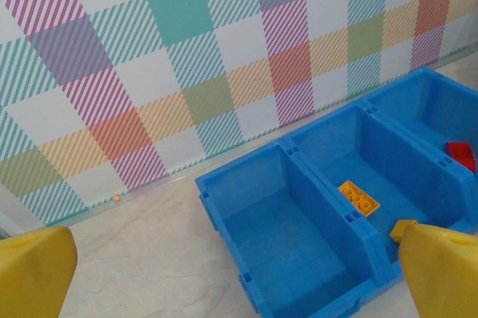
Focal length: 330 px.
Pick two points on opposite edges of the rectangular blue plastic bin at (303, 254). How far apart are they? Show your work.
Physical span ≈ 15.8 cm
Edges: (237, 264), (352, 208)
Span in the image = √((352 - 237)² + (264 - 208)²) = 128 px
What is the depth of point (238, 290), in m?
0.466
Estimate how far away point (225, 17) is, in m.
0.534
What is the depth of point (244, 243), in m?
0.514
